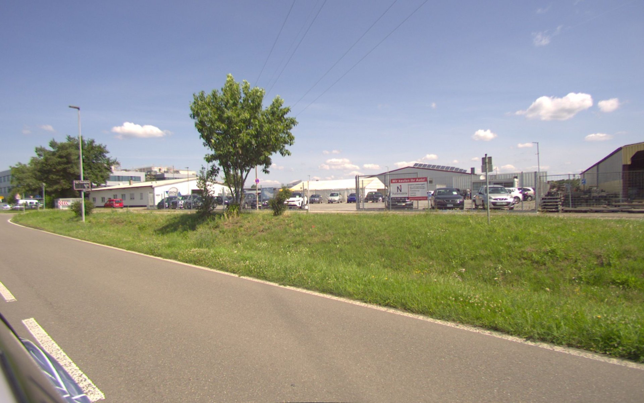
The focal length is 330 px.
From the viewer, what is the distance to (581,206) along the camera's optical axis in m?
20.8

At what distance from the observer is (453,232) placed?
8.60m

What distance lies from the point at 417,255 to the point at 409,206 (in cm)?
1513

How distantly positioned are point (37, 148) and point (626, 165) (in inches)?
2697

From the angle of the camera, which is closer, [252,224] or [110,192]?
[252,224]

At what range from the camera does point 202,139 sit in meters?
15.1

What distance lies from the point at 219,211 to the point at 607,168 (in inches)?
1311

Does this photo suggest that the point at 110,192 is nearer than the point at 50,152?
No

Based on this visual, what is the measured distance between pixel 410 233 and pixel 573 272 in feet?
12.2

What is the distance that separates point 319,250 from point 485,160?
17.0 feet

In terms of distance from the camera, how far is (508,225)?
8.57 metres

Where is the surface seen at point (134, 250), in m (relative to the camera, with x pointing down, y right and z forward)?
(1.62, -6.14, 11.28)

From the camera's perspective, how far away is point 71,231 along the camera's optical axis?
60.9ft

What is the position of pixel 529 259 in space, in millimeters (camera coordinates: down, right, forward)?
(1144, 4238, 6689)

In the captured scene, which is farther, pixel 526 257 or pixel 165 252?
pixel 165 252

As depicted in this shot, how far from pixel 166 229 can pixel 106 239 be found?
10.5ft

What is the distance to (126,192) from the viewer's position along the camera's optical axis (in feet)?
234

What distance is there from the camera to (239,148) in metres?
16.5

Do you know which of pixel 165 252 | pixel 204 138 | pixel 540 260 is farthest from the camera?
pixel 204 138

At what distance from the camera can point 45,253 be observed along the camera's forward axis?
1125 cm

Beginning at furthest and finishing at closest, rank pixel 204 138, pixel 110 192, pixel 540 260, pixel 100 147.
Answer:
pixel 110 192
pixel 100 147
pixel 204 138
pixel 540 260

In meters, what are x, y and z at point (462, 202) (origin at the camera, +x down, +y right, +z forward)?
(0.13, 8.60, 19.76)

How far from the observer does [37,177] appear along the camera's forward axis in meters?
50.9
